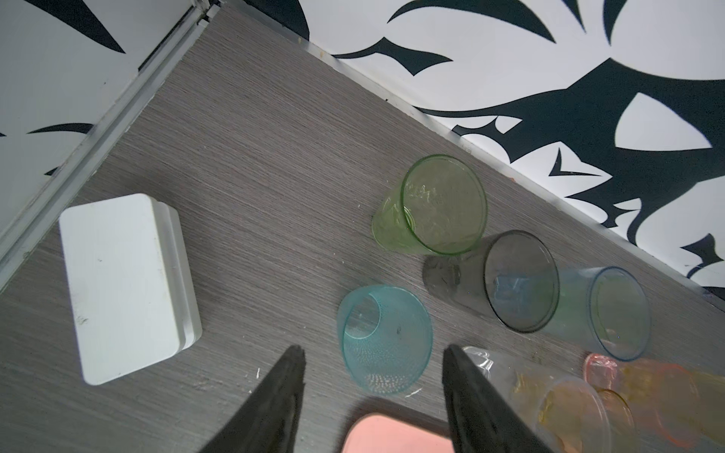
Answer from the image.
- Is the white box at (124, 252) placed to the right of the hand?
= no
- To get to the pink tray at (378, 435) in this view, which way must the white box at (124, 252) slide, left or right?
= right
- Answer up or down. In the frame, which way is the pink tray at (378, 435) from the white box at (124, 252)?
= down
